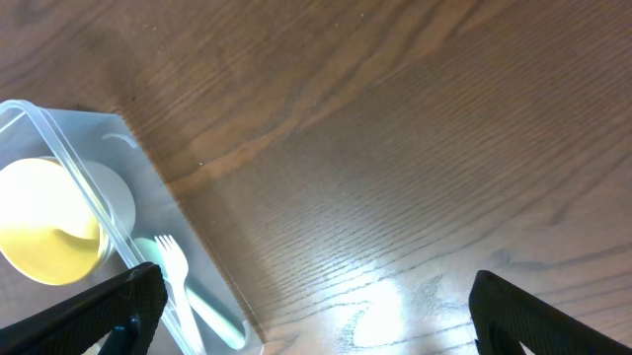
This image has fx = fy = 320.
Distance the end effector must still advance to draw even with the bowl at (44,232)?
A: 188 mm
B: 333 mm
A
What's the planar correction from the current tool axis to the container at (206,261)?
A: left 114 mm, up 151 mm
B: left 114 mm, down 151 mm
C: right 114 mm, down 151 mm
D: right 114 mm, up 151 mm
B
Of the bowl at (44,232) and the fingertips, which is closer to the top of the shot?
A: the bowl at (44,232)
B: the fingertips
A
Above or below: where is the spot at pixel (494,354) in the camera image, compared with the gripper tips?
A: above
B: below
B
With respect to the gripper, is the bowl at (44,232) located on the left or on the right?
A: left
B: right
A
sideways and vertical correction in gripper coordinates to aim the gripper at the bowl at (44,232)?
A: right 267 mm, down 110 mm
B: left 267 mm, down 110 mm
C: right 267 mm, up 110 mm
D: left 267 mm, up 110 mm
B
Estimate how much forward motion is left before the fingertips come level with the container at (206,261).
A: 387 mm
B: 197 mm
B
